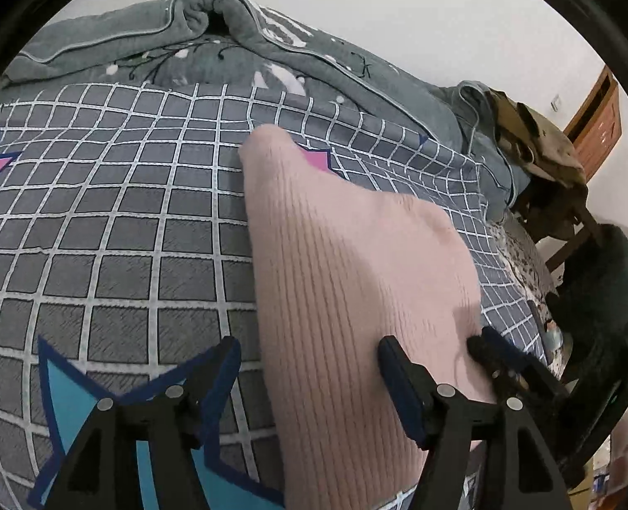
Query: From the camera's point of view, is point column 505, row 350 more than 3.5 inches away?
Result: Yes
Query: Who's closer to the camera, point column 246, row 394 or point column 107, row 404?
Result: Point column 107, row 404
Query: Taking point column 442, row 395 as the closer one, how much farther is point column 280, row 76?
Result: Roughly 9.9 inches
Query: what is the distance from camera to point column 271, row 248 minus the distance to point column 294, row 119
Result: Roughly -8.1 inches
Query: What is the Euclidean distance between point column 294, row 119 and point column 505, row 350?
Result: Roughly 15.4 inches
